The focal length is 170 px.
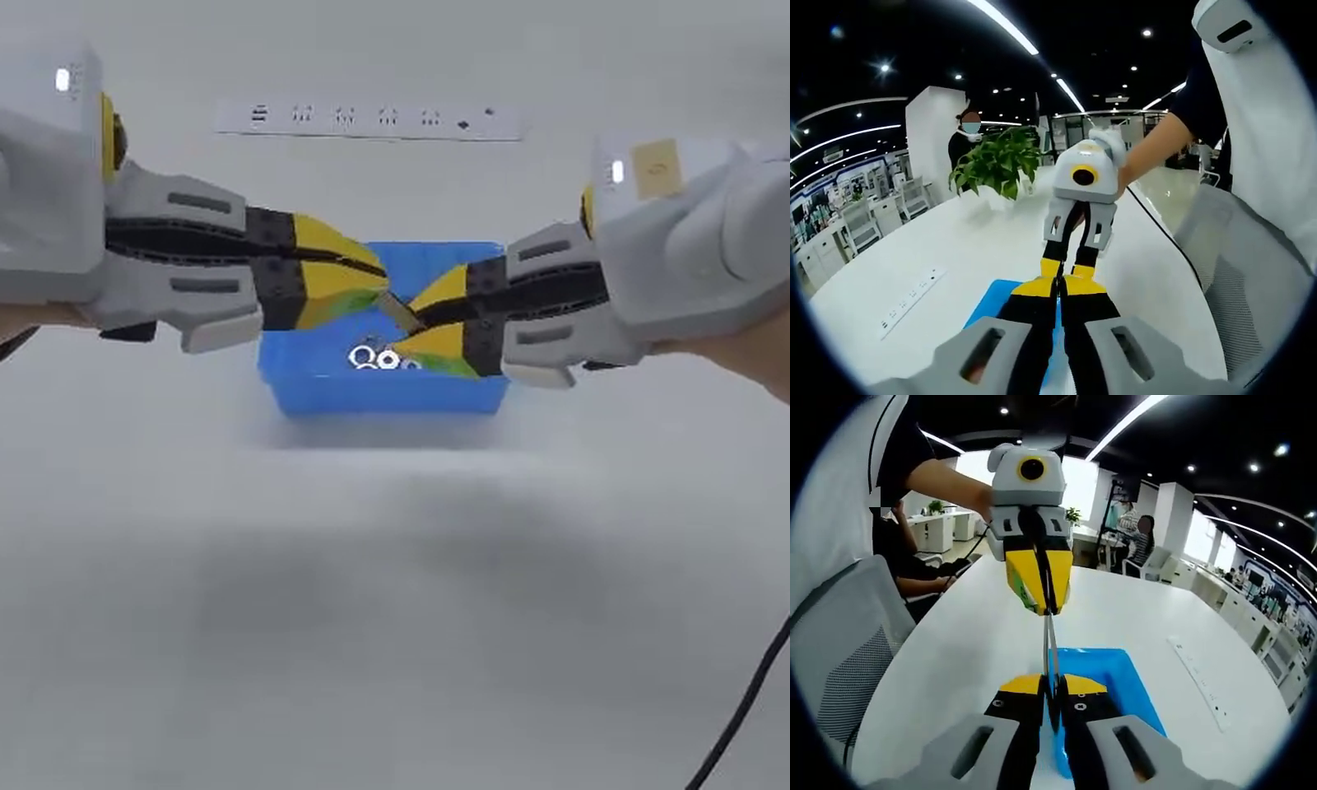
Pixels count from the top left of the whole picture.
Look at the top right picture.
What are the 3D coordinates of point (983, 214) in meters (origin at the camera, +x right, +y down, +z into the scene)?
(-0.318, 0.068, 0.710)

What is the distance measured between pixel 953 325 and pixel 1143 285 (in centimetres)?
35.4

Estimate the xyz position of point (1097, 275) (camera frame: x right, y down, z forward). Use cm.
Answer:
(8.1, 15.3, 31.8)

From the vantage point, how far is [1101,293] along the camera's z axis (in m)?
0.08

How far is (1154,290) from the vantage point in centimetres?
24.6

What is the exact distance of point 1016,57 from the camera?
2.43m

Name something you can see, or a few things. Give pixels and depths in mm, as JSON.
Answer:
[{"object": "potted plant", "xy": [996, 160], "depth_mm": 586}]

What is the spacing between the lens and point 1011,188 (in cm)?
64.1

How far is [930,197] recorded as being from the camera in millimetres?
2323

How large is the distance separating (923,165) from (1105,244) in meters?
3.40

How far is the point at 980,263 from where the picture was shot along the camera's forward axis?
1.274ft

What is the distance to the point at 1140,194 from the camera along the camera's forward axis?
70.9cm

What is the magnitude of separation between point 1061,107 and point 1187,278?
5.79 metres

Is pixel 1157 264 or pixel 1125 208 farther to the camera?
pixel 1125 208

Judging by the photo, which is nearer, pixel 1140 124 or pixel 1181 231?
pixel 1181 231

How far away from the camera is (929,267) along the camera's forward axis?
360mm

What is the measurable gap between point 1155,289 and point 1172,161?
5419 mm

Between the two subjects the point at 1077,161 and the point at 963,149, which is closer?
the point at 1077,161
